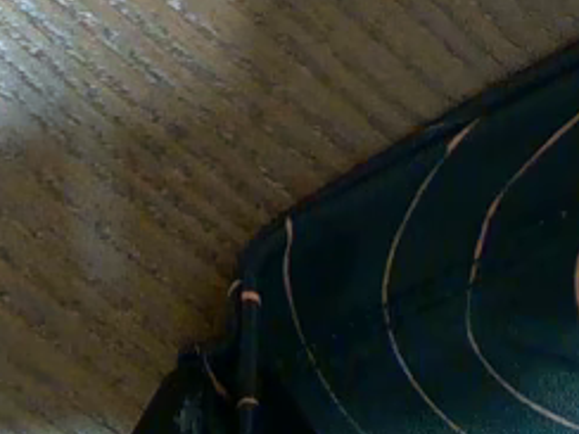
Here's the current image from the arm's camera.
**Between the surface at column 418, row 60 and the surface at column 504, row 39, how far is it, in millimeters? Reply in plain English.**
The straight-line distance between the surface at column 504, row 39 and the surface at column 418, row 60 is 11 mm.

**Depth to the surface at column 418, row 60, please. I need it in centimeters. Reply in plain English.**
The distance between the lens and the surface at column 418, row 60 is 9.1 cm.

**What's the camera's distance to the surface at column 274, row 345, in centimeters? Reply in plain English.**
Relative to the camera, the surface at column 274, row 345 sits at a depth of 9.4 cm.

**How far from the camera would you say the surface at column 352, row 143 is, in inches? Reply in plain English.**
Relative to the camera, the surface at column 352, row 143 sits at a depth of 3.6 in.

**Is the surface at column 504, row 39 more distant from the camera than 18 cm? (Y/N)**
N

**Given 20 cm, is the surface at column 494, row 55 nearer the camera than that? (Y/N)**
Y

